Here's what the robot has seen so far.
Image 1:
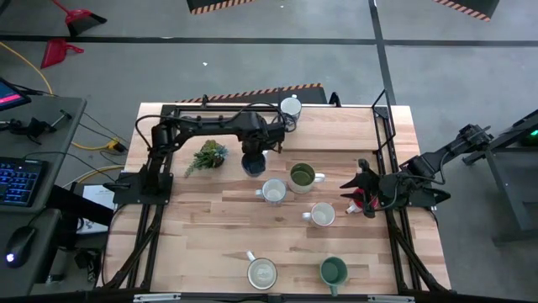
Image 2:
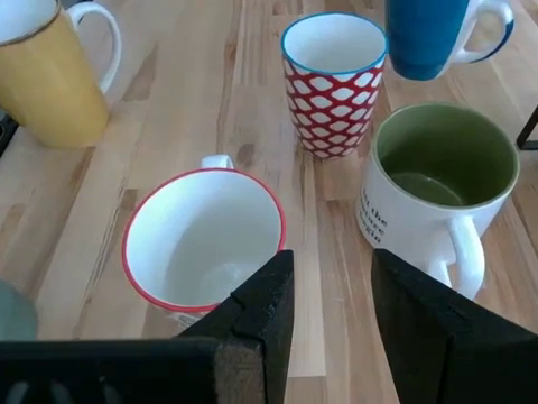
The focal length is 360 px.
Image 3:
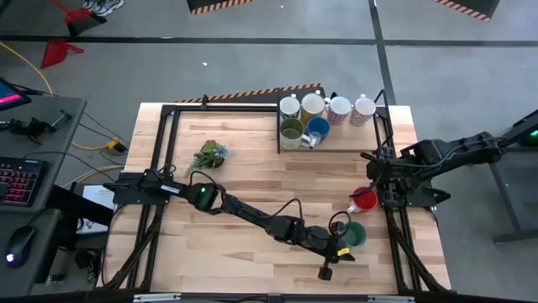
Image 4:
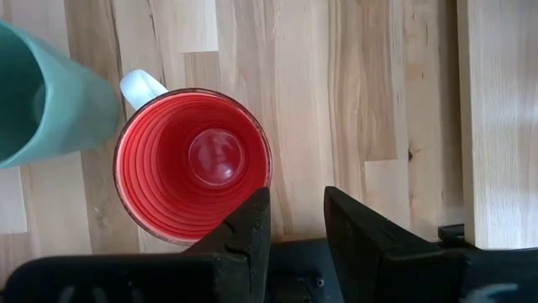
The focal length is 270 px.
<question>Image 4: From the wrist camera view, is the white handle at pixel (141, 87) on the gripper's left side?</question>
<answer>Yes</answer>
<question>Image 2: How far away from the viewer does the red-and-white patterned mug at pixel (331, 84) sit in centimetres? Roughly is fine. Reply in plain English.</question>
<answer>It's roughly 27 centimeters from the lens.</answer>
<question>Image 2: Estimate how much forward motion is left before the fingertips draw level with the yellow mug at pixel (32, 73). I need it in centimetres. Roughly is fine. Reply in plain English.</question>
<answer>22 centimeters from the fingertips.</answer>
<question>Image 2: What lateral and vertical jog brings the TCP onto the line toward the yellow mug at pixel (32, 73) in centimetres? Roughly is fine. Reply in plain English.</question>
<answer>You'd go 23 centimeters to the left and 5 centimeters up.</answer>
